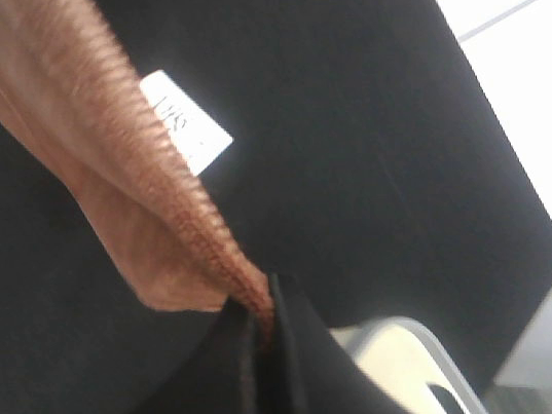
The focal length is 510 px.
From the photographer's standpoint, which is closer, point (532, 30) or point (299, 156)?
point (299, 156)

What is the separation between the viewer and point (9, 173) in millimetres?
404

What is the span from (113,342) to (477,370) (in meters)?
0.498

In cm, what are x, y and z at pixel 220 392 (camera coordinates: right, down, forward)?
(-0.8, 2.6, 7.3)

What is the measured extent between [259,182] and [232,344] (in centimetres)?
47.4

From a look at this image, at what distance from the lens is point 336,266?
23.75 inches

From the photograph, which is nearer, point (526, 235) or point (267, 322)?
point (267, 322)

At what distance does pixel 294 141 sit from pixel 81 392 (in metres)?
0.335

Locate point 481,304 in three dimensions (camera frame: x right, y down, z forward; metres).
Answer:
(0.285, 0.135, 0.734)

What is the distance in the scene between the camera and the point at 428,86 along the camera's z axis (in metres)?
0.740

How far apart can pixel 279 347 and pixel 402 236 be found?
0.598m

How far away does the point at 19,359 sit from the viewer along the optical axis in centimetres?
39.6

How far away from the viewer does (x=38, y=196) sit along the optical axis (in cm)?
41.5

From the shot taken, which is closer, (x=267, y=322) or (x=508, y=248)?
(x=267, y=322)

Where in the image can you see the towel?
[110, 150]

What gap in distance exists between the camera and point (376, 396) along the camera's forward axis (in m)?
0.074

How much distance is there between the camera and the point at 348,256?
2.018ft

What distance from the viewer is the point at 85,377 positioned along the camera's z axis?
428 millimetres
